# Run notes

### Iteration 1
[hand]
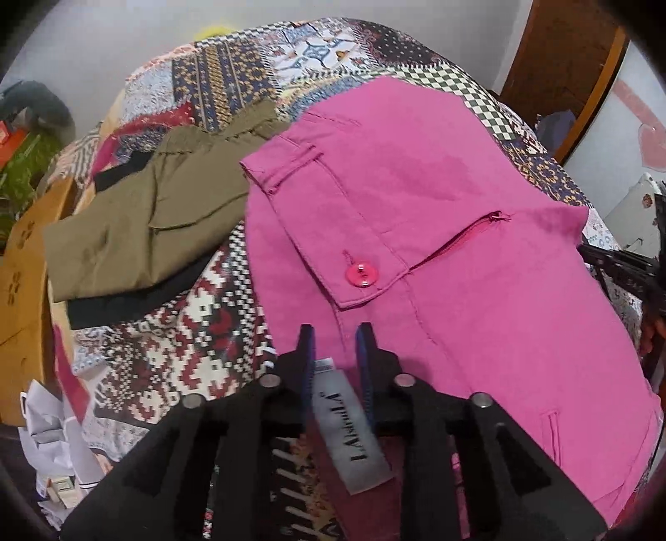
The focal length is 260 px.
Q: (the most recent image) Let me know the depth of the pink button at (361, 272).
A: About 126 mm.

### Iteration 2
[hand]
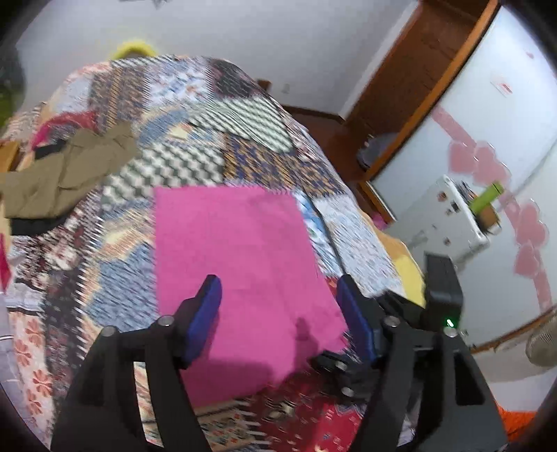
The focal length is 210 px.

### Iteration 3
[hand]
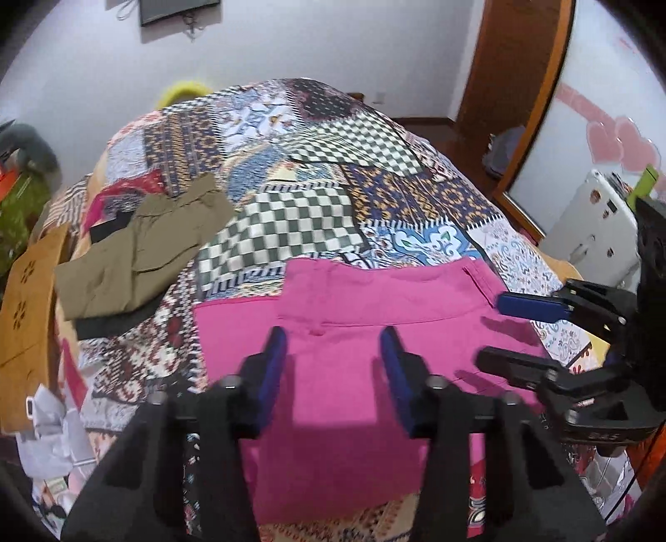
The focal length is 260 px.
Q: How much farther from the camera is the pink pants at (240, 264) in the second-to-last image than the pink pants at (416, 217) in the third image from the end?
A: 75 mm.
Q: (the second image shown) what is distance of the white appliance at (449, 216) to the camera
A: About 719 mm.
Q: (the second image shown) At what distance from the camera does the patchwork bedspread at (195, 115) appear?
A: About 362 mm.
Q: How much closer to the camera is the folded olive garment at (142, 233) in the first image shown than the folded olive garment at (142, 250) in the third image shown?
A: 107 mm.
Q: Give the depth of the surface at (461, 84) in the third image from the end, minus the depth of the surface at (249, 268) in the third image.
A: 58 mm.
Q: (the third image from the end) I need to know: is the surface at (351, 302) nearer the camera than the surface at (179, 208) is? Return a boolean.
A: True
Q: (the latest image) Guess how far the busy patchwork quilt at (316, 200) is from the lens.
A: About 307 mm.
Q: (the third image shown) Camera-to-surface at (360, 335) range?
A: About 164 mm.
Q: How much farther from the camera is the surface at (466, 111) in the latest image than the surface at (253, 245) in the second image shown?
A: 1473 mm.
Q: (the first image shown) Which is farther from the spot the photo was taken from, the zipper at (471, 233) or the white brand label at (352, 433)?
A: The zipper.
